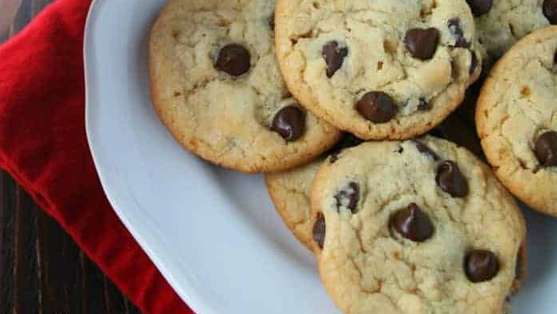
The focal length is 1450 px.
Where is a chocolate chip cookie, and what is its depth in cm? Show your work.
Pixel: (304, 177)
Edge pixels: (273, 203), (466, 122)
Apparent span = √((466 - 273)² + (203 - 122)²) = 209 px
Actual span ≈ 6.1 cm
Depth = focal length × actual span / apparent span = 1450 × 6.1 / 209 = 42.3 cm
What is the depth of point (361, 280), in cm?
39.6
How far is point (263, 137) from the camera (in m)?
0.422
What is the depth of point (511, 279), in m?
0.401
